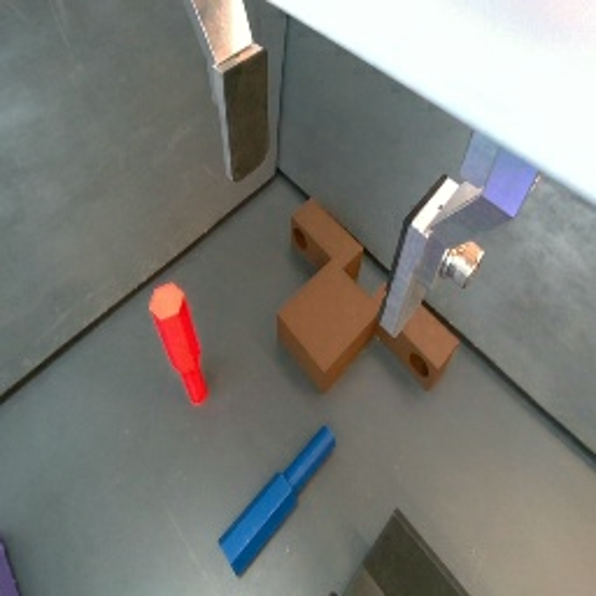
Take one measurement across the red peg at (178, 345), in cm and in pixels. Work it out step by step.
Actual size: about 2.1 cm
Endpoints: (166, 350), (196, 338)
Size in the image = sqrt((196 - 166)^2 + (350 - 338)^2) = 32 px
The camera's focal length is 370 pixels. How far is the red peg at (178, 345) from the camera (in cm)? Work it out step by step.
Depth = focal length * actual size / size in the image = 370 * 2.1 / 32 = 24.3 cm
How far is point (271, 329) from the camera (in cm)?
34.6
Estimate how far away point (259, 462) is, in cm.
28.9
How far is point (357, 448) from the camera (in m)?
0.294
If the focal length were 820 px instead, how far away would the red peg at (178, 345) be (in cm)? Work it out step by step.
Depth = focal length * actual size / size in the image = 820 * 2.1 / 32 = 53.8 cm
